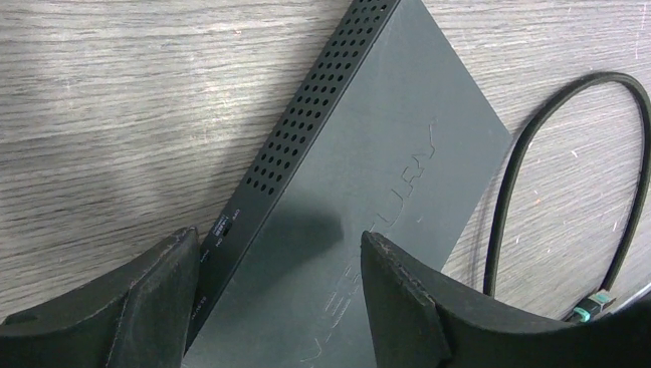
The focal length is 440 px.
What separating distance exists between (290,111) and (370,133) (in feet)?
0.096

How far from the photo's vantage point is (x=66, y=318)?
0.223 ft

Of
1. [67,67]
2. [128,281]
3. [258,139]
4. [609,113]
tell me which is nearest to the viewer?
[128,281]

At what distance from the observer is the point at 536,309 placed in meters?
0.337

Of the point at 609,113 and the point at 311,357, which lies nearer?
the point at 311,357

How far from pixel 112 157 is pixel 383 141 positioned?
9.0 cm

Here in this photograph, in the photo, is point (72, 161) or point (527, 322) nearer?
point (527, 322)

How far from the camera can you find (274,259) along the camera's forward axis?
14.0cm

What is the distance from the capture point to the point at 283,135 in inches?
5.94

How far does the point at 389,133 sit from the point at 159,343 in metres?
0.101

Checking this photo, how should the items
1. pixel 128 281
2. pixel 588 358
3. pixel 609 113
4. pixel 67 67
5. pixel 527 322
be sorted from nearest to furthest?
pixel 588 358 → pixel 527 322 → pixel 128 281 → pixel 67 67 → pixel 609 113

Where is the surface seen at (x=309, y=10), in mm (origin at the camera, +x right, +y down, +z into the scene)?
(-6, -63, 157)

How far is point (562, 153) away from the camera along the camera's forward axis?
30.3 centimetres

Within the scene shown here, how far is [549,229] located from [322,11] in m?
0.242

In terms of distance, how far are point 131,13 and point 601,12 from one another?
292 mm

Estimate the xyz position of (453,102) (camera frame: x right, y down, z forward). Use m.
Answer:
(0.049, -0.032, 0.174)

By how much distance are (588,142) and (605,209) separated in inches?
3.14

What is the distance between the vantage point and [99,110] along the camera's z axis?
120 mm

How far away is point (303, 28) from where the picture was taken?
15.7 centimetres

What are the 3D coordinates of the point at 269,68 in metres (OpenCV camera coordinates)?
(-0.020, -0.041, 0.152)

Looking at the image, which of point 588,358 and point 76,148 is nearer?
point 588,358

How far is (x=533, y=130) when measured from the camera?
0.266 metres

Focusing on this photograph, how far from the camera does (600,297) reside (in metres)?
0.401
